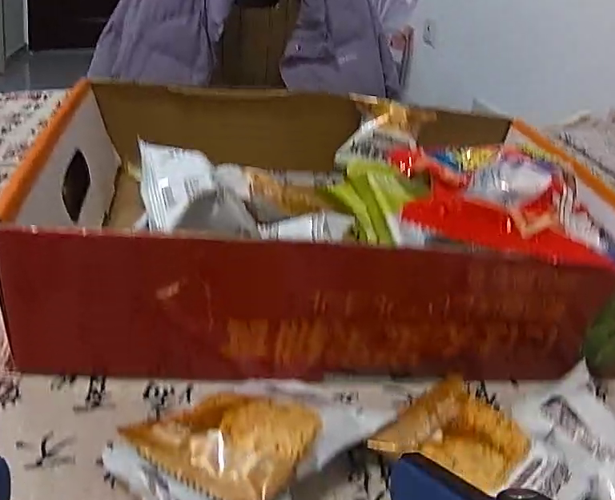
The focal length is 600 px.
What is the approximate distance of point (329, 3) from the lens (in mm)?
1142

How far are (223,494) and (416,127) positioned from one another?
0.311m

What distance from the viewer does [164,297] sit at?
0.708ft

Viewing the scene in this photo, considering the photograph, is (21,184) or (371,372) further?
(371,372)

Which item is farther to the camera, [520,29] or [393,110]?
[520,29]

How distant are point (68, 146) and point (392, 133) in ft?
0.669

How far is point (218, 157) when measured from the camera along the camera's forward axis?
428 millimetres

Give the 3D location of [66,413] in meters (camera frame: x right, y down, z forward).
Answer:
(-0.093, 0.063, 0.213)

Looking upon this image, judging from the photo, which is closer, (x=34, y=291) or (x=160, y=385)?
(x=34, y=291)

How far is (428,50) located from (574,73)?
0.790 meters

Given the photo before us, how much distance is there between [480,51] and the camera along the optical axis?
159.2 centimetres

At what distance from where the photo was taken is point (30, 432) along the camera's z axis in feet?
0.658

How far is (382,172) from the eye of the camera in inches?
14.35

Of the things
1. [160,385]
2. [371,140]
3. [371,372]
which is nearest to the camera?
[160,385]

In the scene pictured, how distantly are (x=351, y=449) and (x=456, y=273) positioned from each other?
0.079 meters

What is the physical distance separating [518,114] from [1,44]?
3473 mm

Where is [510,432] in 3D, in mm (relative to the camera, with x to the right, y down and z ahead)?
(82, 68, 219)

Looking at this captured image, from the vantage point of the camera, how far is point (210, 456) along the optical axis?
0.178 meters

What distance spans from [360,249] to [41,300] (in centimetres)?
12.0

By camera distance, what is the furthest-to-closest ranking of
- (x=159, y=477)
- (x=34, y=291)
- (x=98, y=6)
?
(x=98, y=6) → (x=34, y=291) → (x=159, y=477)

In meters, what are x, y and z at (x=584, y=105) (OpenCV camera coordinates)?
(0.604, -0.316, 1.167)

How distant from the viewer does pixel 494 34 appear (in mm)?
1517

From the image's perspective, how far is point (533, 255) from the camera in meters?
0.232
